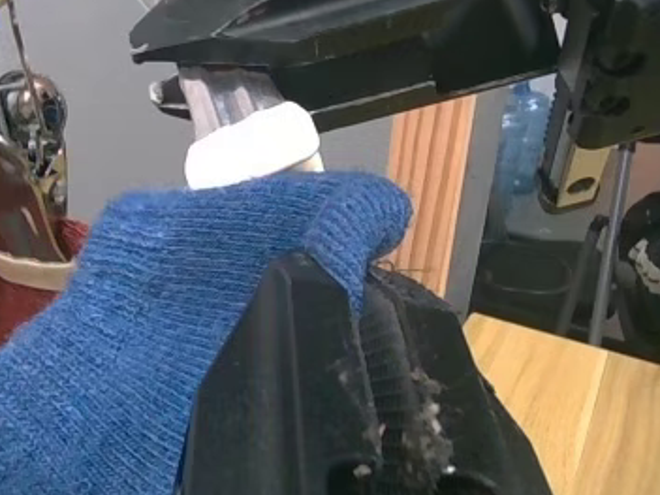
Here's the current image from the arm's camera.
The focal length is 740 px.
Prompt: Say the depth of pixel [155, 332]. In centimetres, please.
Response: 10.4 centimetres

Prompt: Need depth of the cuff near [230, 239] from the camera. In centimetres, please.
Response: 10.7 centimetres

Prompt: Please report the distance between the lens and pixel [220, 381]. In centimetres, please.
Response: 7.2 centimetres

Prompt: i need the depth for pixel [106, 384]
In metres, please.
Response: 0.099 metres

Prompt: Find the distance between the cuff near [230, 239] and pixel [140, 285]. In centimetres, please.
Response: 1.5 centimetres

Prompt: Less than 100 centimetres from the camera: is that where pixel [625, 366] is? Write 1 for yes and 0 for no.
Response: 1

